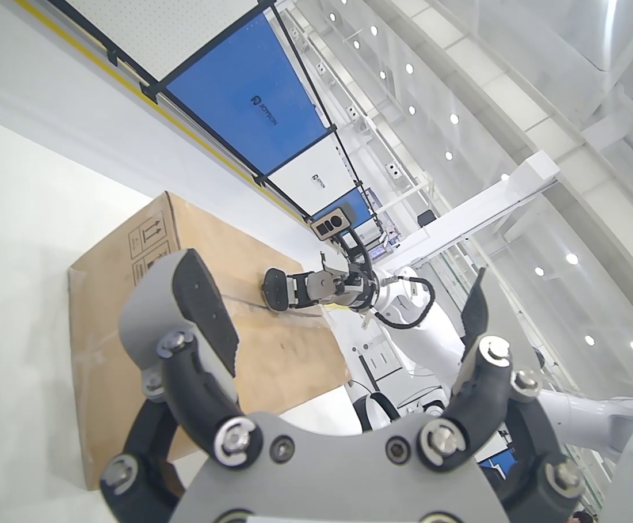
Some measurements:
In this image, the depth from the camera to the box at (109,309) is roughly 28.4 cm.
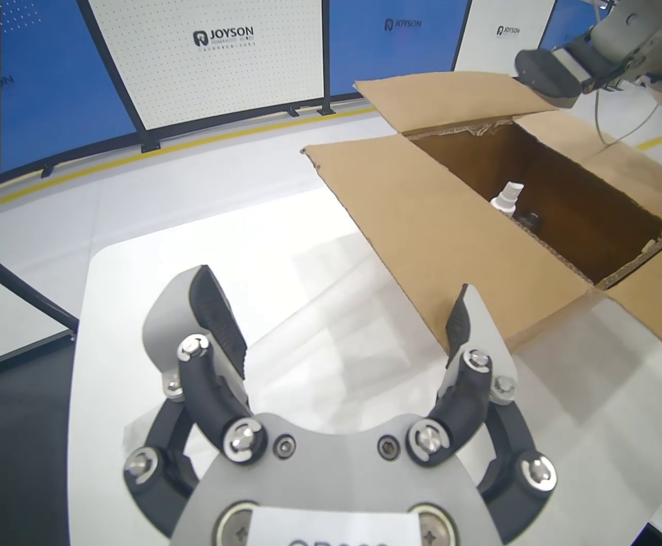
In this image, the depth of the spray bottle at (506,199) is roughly 24.9 cm.
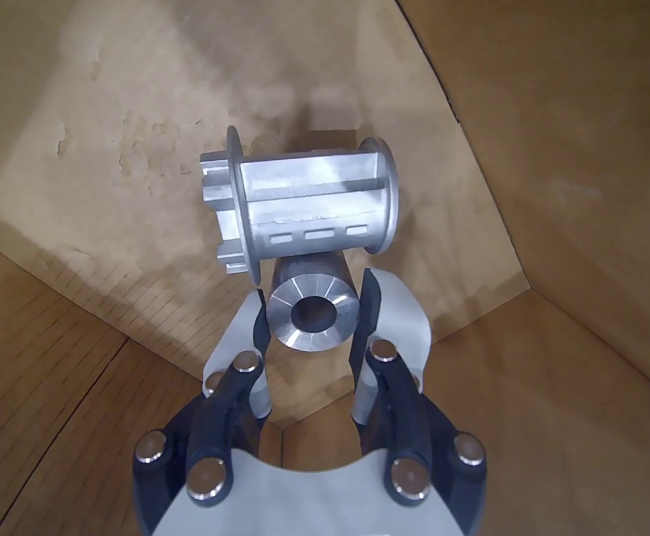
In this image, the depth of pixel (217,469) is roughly 5.9 cm.
